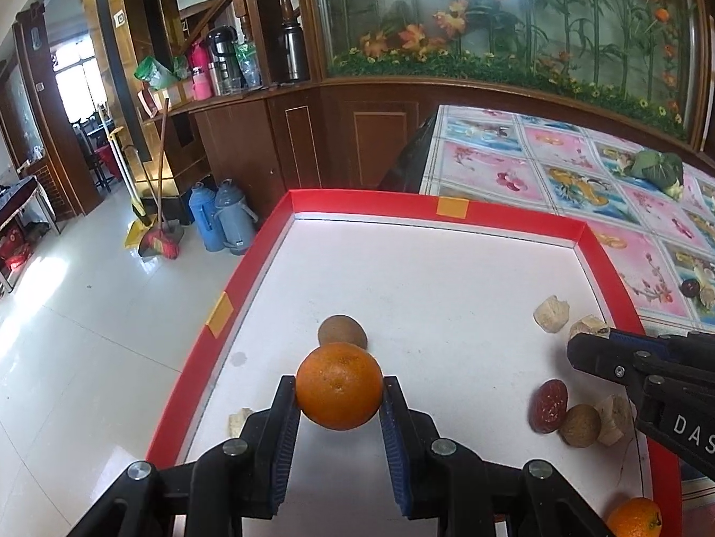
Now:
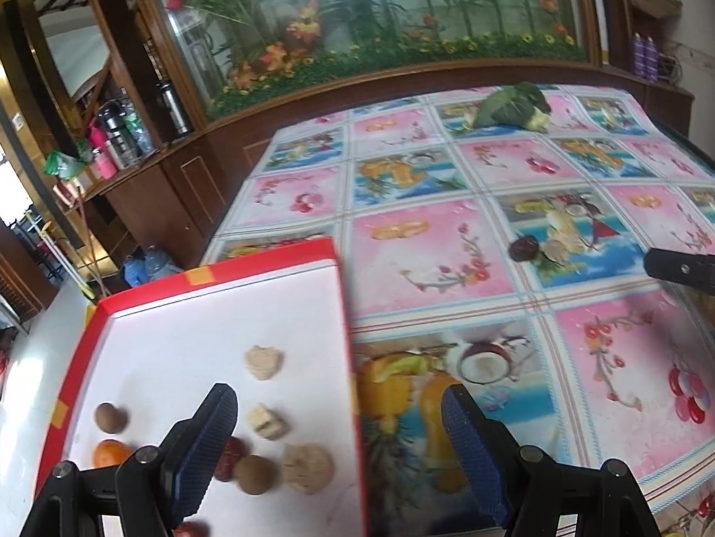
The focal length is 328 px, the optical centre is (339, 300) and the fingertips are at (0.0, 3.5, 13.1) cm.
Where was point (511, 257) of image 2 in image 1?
[681, 291]
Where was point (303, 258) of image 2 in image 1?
[556, 232]
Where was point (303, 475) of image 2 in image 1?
[622, 423]
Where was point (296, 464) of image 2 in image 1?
[618, 412]
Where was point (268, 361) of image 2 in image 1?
[565, 314]
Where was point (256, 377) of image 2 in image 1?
[544, 329]
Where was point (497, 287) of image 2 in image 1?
[678, 310]
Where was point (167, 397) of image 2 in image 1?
[437, 330]
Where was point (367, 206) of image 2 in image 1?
[572, 207]
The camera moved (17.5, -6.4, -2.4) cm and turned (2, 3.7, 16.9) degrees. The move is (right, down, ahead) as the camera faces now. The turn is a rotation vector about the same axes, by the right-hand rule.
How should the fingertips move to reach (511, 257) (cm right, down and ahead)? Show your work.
Same point in image 1: (681, 291)
Lens distortion: too large to triangulate
Depth by eye ≈ 23.1 cm
Right of the camera ≈ 13.5 cm
Down from the camera ≈ -3.4 cm
Offset = (right, down, depth) - fingertips = (13.5, -3.4, 23.1) - (0.0, 3.5, 13.1) = (13.5, -6.9, 10.0) cm
Between the fingers? no
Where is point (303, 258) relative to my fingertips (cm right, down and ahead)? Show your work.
Same point in image 1: (556, 232)
Lens distortion: too large to triangulate
Depth by eye ≈ 26.6 cm
Right of the camera = (x - centre x) · depth / focal length = (303 - 339) · 26.6 / 328 = -2.9 cm
Down from the camera = (y - centre y) · depth / focal length = (258 - 300) · 26.6 / 328 = -3.4 cm
Offset = (right, down, depth) - fingertips = (-2.9, -3.4, 26.6) - (0.0, 3.5, 13.1) = (-2.9, -6.9, 13.5) cm
Between the fingers? no
